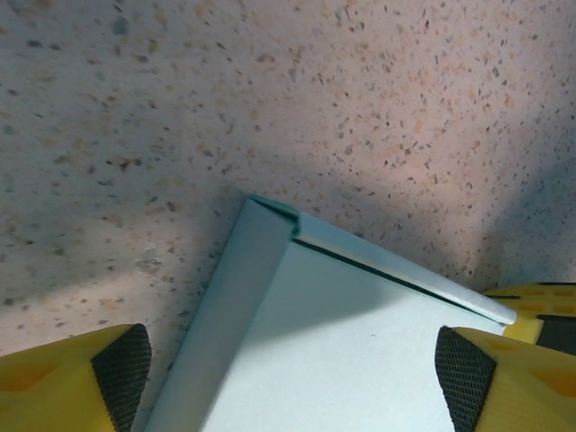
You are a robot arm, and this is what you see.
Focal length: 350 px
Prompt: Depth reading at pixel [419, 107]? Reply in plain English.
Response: The distance between the camera and pixel [419, 107] comes out to 14.5 centimetres.

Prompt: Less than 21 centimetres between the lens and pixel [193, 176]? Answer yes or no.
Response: yes

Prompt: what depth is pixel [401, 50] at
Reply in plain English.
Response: Seen from the camera, pixel [401, 50] lies at a depth of 13.6 centimetres.

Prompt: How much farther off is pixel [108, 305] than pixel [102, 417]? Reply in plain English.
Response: The difference in camera distance, pixel [108, 305] minus pixel [102, 417], is 4.1 centimetres.

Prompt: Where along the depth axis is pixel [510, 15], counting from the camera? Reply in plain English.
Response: From the lens, pixel [510, 15] is about 15.4 centimetres away.

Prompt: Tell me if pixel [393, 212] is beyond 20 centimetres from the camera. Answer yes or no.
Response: no

